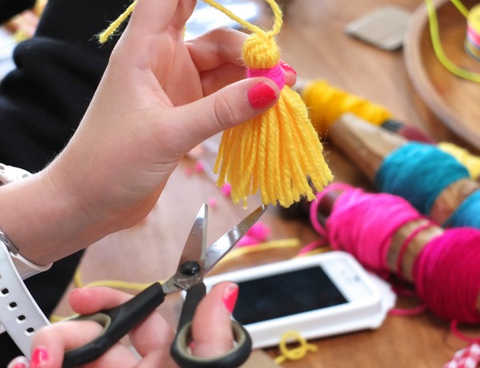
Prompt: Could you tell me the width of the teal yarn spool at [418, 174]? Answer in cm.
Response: Best guess: 6.2 cm.

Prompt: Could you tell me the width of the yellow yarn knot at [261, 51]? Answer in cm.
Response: Best guess: 1.7 cm.

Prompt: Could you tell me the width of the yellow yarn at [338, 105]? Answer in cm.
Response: Best guess: 3.7 cm.

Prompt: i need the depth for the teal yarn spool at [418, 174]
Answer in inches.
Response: The depth is 22.3 in.

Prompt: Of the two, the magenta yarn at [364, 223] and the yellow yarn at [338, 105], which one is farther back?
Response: The yellow yarn, it's more distant.

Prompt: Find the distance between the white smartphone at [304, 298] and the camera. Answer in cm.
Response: Roughly 53.0 cm from the viewpoint.

